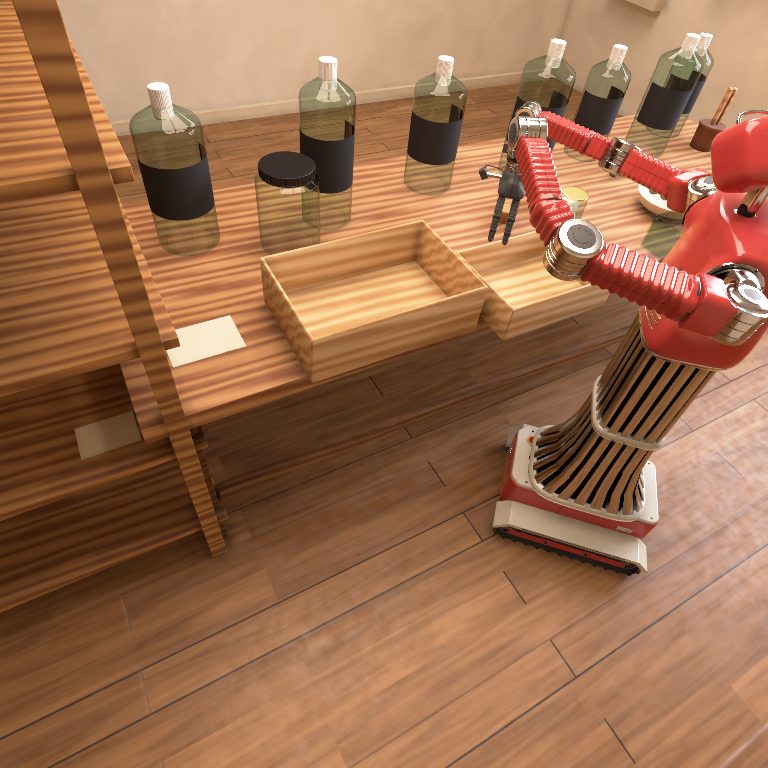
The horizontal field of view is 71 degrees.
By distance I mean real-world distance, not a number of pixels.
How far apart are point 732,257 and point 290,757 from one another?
1707mm

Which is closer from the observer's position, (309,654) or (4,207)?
(4,207)

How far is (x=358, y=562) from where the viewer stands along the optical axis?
1929mm

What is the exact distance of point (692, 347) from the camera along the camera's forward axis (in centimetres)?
129.0

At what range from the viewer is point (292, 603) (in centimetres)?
181.6

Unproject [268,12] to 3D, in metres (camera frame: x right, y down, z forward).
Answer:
(-0.821, -2.641, 3.842)

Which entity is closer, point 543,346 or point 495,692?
point 495,692

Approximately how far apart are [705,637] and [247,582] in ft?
5.201

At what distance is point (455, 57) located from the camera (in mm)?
4796

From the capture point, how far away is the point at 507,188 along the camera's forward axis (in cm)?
131.3

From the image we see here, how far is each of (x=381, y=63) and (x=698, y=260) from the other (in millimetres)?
4121

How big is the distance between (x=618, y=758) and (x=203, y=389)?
1611 millimetres

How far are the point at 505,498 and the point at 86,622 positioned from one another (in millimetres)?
1473

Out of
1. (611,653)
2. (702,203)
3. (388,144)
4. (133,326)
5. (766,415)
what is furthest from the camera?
(388,144)

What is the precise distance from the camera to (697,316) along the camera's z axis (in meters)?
1.087

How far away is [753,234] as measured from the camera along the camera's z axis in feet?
3.751

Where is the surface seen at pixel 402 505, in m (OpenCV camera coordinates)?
(0.072, 0.471, 2.094)

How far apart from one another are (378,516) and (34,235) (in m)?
1.411

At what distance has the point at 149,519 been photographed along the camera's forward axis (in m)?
1.749

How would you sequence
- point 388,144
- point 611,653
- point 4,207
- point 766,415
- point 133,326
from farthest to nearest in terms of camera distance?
point 388,144 → point 766,415 → point 611,653 → point 4,207 → point 133,326

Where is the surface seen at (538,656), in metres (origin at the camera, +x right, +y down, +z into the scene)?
(0.507, 0.894, 1.773)

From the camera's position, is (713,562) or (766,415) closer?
(713,562)

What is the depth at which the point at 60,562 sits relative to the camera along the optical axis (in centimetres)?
163.4
